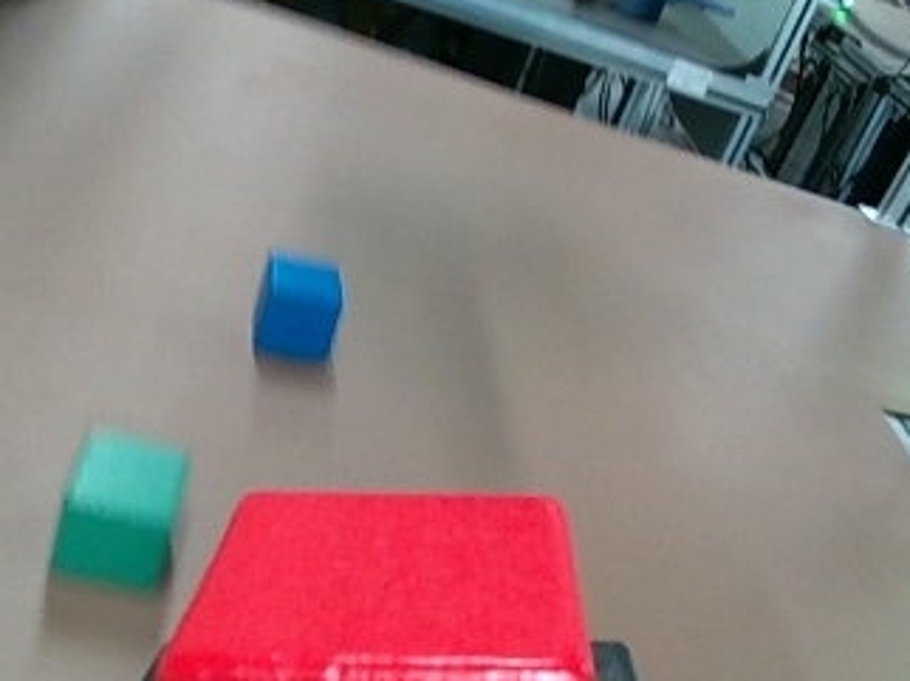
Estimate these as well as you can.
From the camera's view, which way should the green cube at pixel (122,498) not be slid if it is meant to get closer to the blue cube at pixel (303,295) sideways: right or left? Left
To widen the gap between the red block at pixel (374,676) and the green cube at pixel (122,498), which way in the picture should the red block at pixel (374,676) be slid, right or left? Right
If a fog effect that thickens with distance were added to this image, which of the red block at pixel (374,676) or the green cube at pixel (122,498) would stay more clearly visible? The red block
If you crop this photo a little at a time from the bottom edge, which of the red block at pixel (374,676) or the blue cube at pixel (303,295) gets cut off first? The red block
